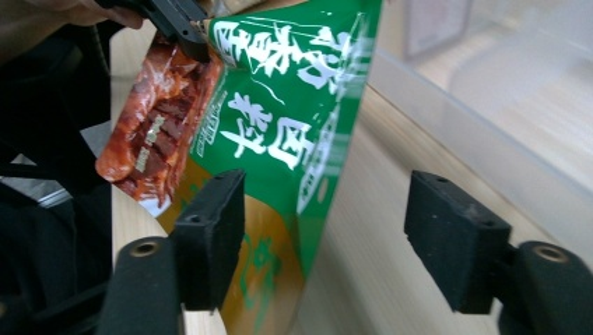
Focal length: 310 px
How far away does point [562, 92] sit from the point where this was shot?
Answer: Roughly 19.8 cm
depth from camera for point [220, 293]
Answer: Roughly 7.8 cm
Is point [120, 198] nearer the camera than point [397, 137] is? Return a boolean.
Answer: False
